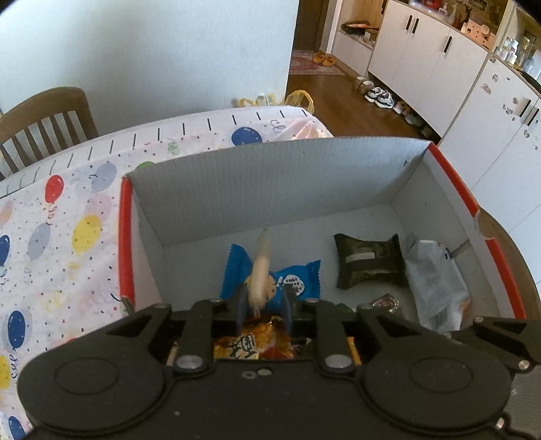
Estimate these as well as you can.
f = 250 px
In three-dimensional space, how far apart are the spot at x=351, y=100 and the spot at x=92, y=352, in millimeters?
about 2208 mm
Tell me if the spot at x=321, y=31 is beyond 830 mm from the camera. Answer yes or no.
yes
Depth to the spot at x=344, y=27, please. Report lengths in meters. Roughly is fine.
about 1.83 m
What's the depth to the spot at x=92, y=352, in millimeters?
about 54 mm
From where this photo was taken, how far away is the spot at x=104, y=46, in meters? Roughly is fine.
about 0.57 m
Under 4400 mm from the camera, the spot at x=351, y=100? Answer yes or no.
yes
